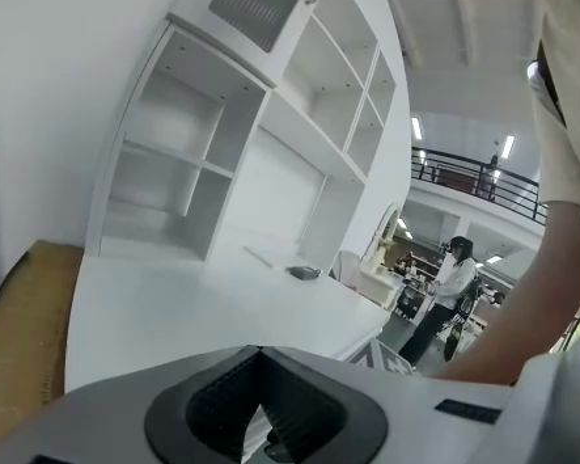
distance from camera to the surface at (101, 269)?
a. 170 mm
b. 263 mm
b. 263 mm

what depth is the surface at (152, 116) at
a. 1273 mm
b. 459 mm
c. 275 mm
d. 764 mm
b. 459 mm

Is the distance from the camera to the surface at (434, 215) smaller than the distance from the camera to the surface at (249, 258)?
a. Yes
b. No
b. No

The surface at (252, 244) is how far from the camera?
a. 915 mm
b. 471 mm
a. 915 mm

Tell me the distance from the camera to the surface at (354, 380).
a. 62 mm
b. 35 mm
a. 62 mm

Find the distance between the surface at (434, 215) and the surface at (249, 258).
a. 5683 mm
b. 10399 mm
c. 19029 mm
a. 5683 mm

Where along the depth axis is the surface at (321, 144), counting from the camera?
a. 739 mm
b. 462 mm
a. 739 mm

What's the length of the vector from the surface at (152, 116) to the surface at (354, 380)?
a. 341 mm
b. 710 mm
b. 710 mm

